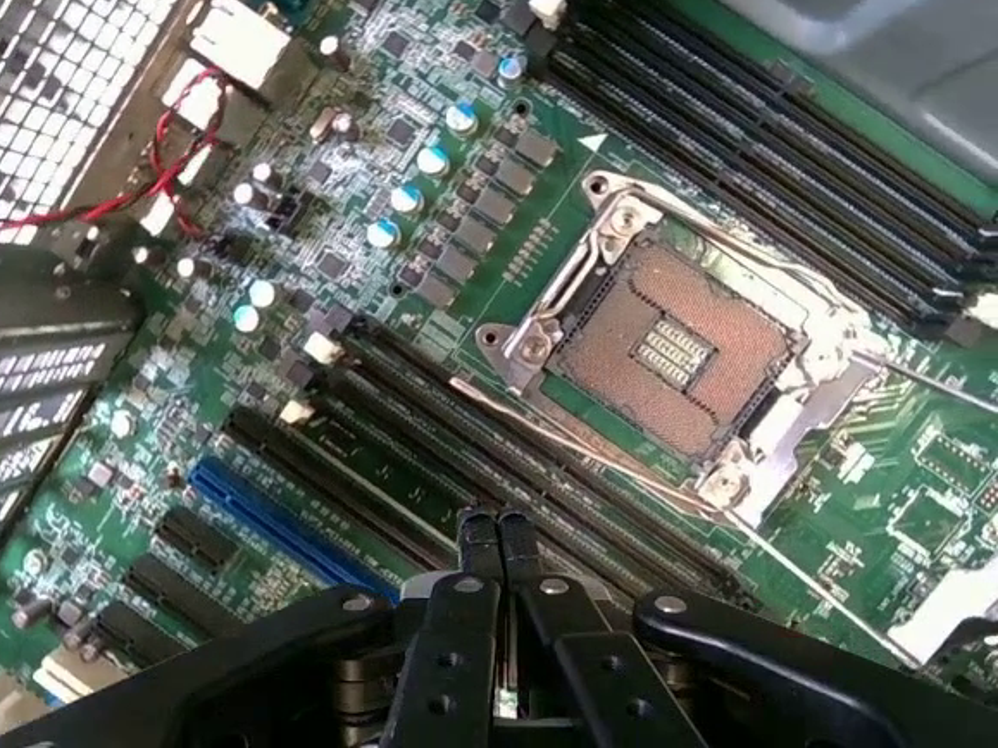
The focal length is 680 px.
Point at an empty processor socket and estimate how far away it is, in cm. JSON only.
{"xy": [679, 342], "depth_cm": 20.3}
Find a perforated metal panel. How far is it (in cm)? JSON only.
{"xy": [49, 43], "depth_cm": 14.6}
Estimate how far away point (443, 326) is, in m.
0.211
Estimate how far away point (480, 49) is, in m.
0.204
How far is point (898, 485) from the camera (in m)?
0.201
